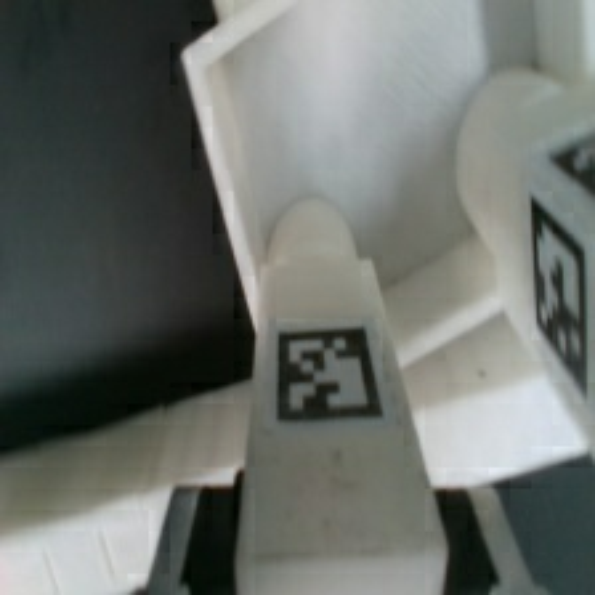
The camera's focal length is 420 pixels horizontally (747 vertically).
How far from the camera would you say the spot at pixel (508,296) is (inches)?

Estimated at 4.6 in.

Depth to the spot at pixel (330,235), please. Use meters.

That's 0.120 m.

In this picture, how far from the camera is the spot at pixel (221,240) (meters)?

I'd say 0.148 m.

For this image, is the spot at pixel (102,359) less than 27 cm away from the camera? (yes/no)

Yes

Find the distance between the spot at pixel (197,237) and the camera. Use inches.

I'd estimate 5.8 in.

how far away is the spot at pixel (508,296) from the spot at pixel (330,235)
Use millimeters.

Close to 51 mm.

